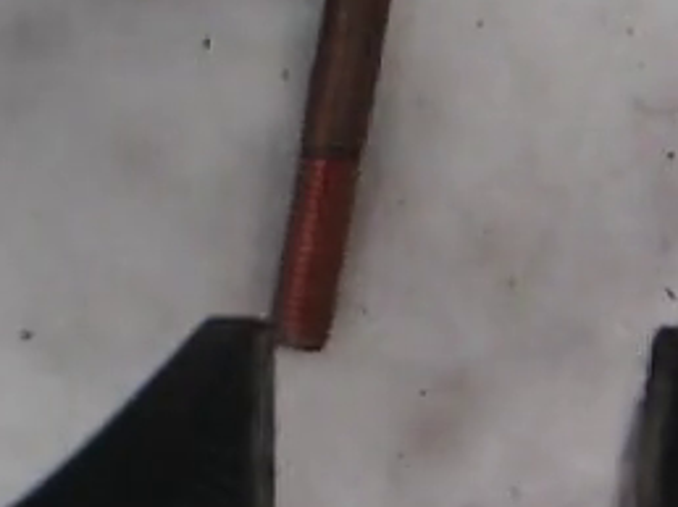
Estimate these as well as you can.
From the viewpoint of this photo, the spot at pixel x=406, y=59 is 20.0 centimetres away.
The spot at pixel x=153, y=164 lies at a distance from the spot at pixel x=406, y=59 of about 4.2 centimetres.
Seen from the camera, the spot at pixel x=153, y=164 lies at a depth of 19.0 centimetres.
